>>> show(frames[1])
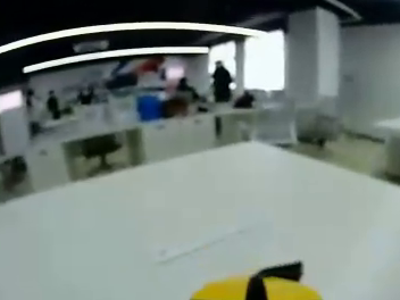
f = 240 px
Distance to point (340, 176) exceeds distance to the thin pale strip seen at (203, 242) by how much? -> 0.8 feet
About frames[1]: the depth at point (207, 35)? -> 19.3 feet
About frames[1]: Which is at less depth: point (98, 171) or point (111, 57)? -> Point (98, 171)
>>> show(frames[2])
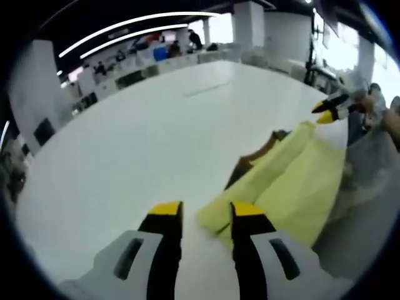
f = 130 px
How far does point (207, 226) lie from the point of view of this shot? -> 0.5 feet
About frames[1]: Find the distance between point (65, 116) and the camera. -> 15.6 feet
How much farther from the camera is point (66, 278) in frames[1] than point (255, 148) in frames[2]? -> 0.3 feet
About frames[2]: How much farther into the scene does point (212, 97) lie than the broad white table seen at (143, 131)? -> 0.4 feet
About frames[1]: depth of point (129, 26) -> 14.2 feet
